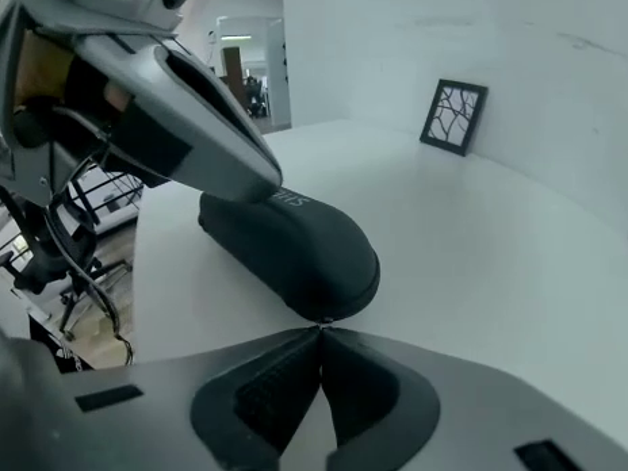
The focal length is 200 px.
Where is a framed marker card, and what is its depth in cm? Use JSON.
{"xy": [452, 114], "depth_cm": 35.9}
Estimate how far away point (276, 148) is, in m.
0.42
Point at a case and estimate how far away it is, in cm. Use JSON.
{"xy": [291, 244], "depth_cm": 10.9}
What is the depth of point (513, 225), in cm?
19.7
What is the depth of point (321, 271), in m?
0.12
